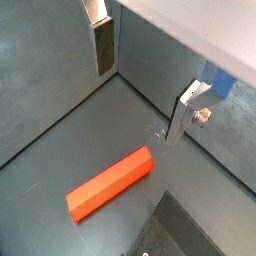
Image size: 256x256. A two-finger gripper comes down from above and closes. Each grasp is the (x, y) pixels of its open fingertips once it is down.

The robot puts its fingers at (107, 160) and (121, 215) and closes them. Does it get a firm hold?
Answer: Yes

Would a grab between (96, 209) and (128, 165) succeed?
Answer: No

